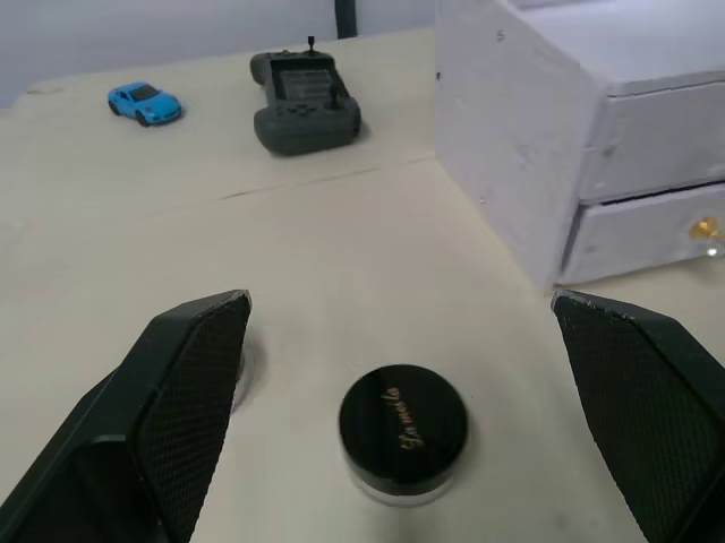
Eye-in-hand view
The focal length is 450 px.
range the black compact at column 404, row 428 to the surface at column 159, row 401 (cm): 13.0
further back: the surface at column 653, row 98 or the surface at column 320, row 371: surface at column 320, row 371
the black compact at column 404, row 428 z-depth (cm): 17.4
